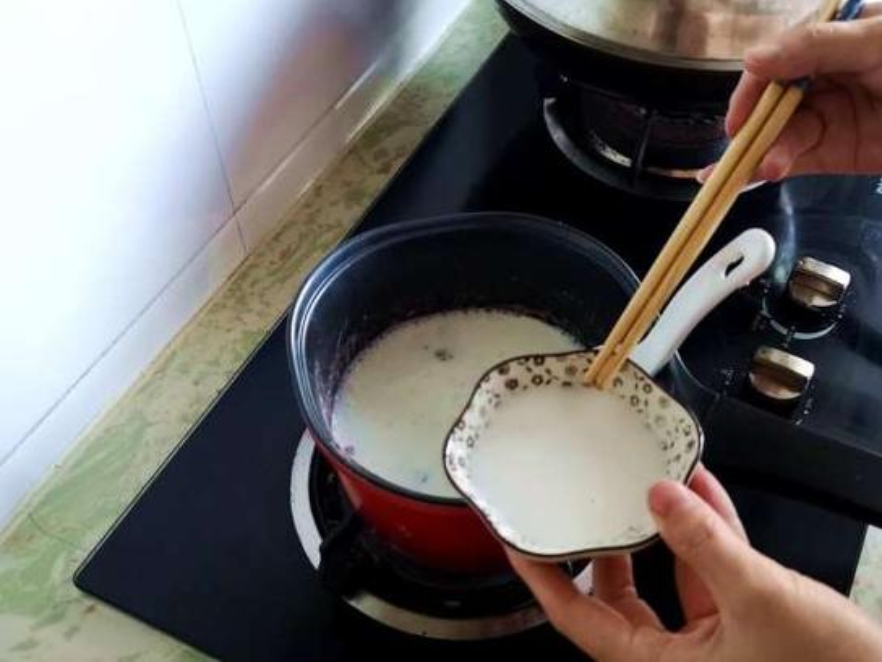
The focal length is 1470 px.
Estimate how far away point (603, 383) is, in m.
0.64
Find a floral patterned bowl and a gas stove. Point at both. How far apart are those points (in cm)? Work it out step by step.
Floral patterned bowl: at (568, 455), depth ≈ 62.9 cm
Gas stove: at (757, 351), depth ≈ 76.6 cm
Offset in the image plane ≈ 11.2 cm
Depth offset = 76.6 − 62.9 = 13.7 cm
Total distance = √(offset in the image plane² + depth offset²) = √(11.2² + 13.7²) = 17.7 cm
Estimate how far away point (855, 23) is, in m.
0.69
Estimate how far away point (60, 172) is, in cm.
67.1
